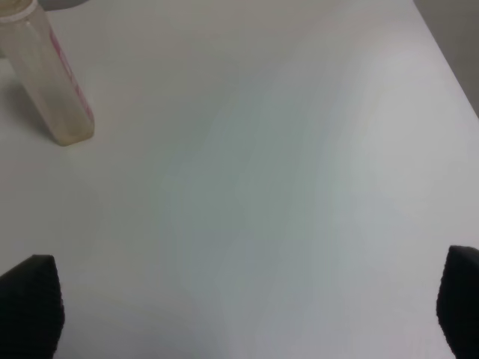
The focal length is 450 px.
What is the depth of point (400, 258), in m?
0.355
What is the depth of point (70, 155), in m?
0.432
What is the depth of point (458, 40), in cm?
56.4
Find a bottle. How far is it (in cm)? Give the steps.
Location: (28, 43)
Opposite edges: (20, 80), (66, 59)
Size in pixels = sqrt((66 - 20)**2 + (80 - 59)**2) = 51 px
True size ~ 4.0 cm
Depth = focal length * true size / size in pixels = 450 * 4.0 / 51 = 35.3 cm
